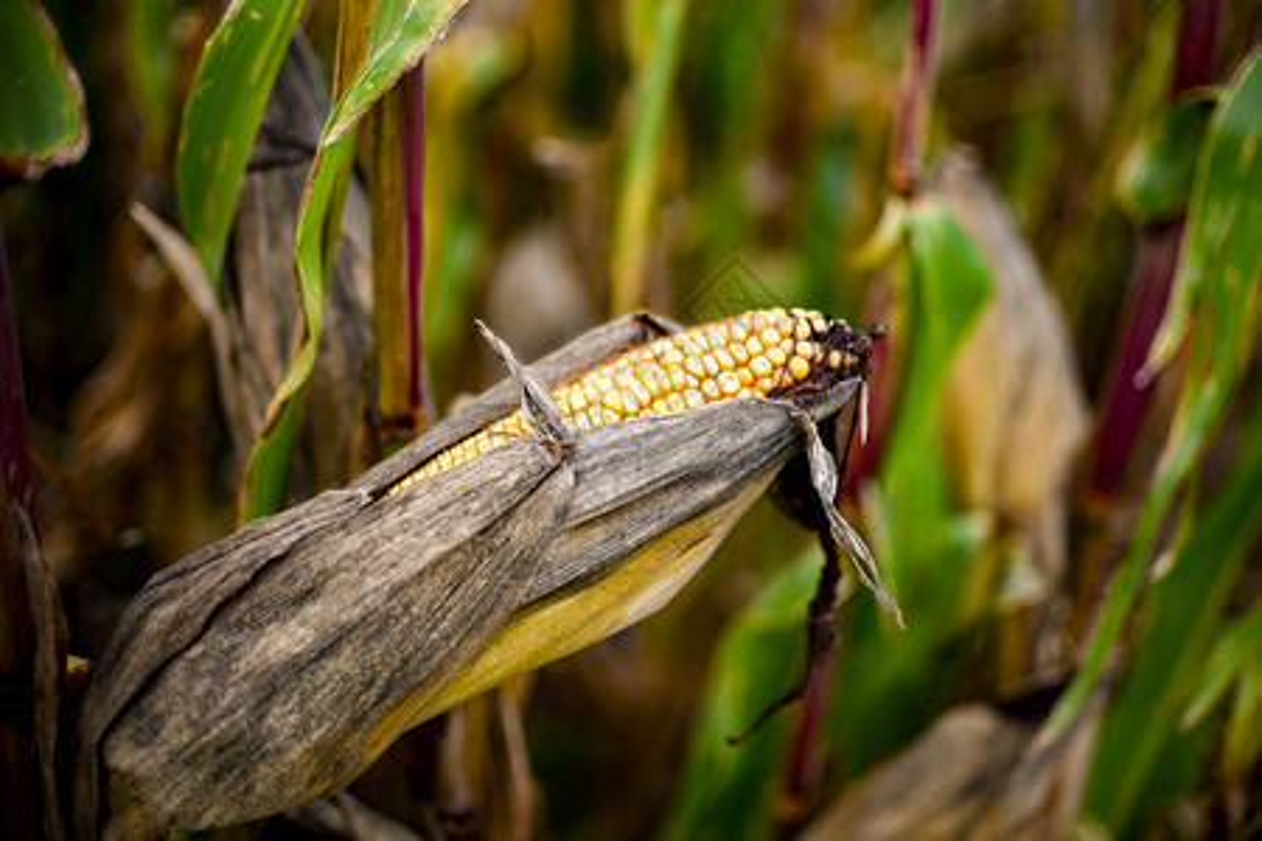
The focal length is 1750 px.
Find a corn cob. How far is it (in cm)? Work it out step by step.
Location: (691, 377)
Endpoints: (388, 494), (876, 332)
Apparent size = √((876 − 388)² + (494 − 332)²) = 514 px
Real size ≈ 12.5 cm
Distance from the camera = focal length × real size / apparent size = 1750 × 12.5 / 514 = 42.6 cm
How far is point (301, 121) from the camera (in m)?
0.521
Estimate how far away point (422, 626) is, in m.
0.416
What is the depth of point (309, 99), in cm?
52.0
